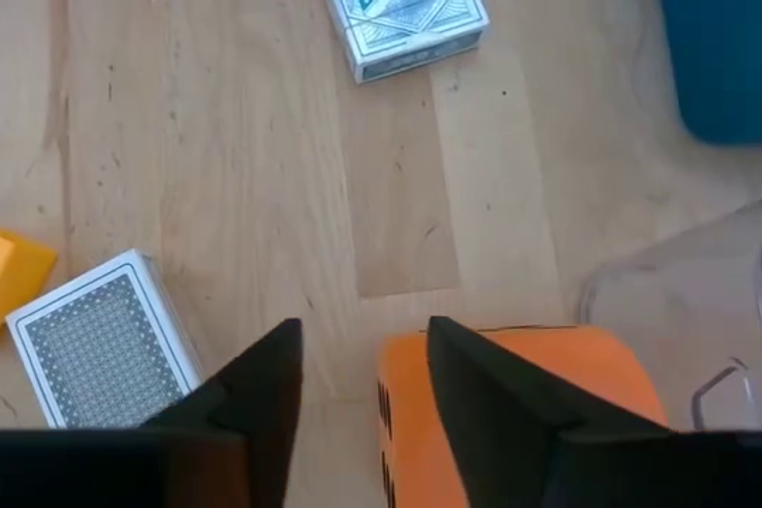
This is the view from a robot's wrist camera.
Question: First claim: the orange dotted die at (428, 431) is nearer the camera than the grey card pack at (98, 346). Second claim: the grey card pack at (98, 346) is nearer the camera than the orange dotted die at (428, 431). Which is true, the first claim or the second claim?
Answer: the first claim

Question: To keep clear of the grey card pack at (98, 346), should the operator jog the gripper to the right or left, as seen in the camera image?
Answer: right

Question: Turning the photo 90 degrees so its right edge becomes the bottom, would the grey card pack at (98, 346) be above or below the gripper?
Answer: above

